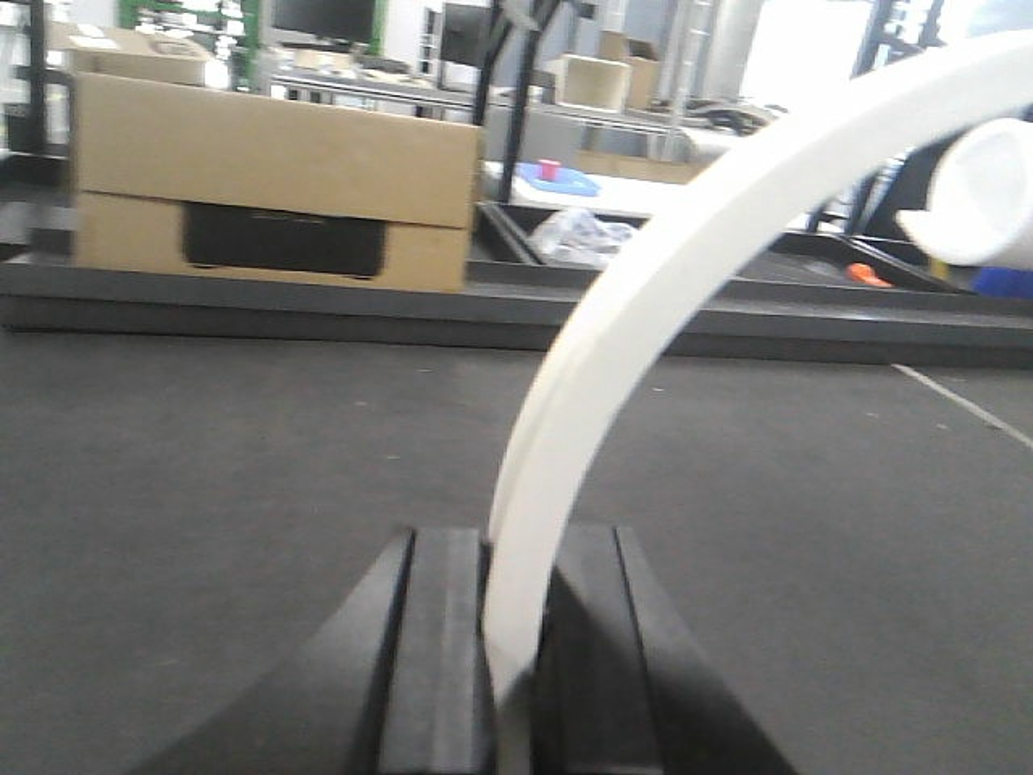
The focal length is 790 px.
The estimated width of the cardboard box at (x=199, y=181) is 20.8 centimeters.
